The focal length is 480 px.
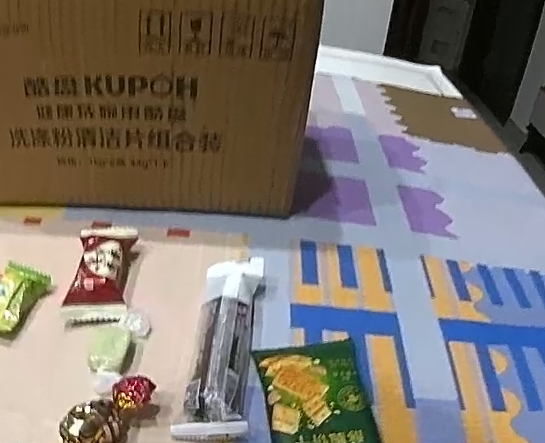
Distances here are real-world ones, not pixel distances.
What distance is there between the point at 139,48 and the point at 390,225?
20.4 centimetres

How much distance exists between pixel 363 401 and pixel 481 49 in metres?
3.509

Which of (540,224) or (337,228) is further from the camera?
(540,224)

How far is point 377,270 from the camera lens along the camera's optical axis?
0.295m

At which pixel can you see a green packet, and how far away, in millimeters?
(321,426), 191 millimeters

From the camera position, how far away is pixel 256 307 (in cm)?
25.8

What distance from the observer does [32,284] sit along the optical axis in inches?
9.31

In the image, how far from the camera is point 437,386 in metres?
0.229

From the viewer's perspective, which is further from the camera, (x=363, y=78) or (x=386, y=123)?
(x=363, y=78)

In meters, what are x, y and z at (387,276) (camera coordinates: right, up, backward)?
(0.071, -0.032, -0.293)

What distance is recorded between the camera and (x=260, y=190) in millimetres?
307

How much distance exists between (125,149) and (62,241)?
0.070m

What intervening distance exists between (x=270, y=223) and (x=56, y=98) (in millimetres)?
158

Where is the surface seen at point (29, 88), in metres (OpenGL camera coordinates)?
(-0.139, 0.083, -0.252)

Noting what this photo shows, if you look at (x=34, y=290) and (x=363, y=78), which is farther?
(x=363, y=78)

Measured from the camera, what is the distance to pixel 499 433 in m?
0.208

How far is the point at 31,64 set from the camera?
24.3 centimetres

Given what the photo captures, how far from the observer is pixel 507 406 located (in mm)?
222

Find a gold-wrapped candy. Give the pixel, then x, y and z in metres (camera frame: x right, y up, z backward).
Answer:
(93, 430), at (-0.071, -0.081, -0.169)

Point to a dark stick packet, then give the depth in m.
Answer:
(227, 347), 0.213 m
